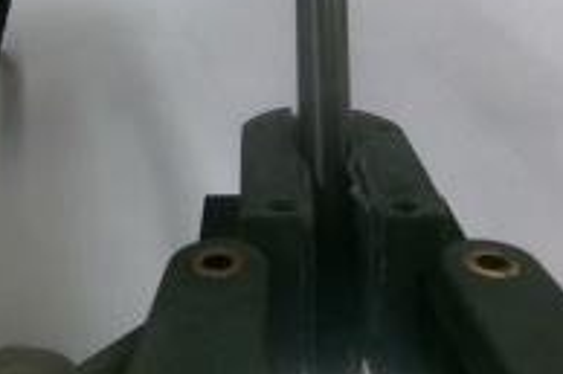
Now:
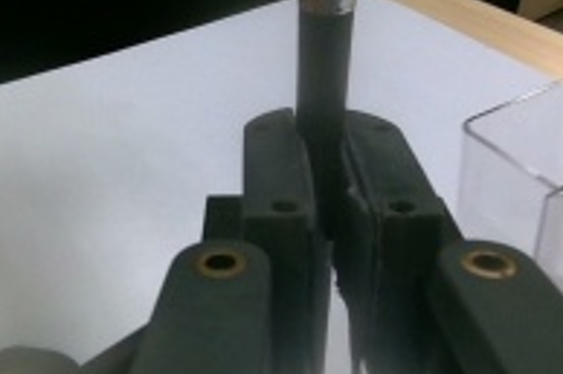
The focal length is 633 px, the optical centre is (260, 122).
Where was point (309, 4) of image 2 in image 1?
moved
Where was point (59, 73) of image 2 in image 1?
out of view
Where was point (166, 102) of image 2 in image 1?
out of view
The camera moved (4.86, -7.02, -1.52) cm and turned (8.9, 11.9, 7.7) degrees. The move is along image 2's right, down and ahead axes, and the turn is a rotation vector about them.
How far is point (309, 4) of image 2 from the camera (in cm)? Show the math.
Match in image 1: it moved, so can't triangulate
Depth by eye ≈ 8.7 cm
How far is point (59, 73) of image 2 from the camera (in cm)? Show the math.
Match in image 1: out of view, so can't triangulate
Depth by eye ≈ 53.0 cm
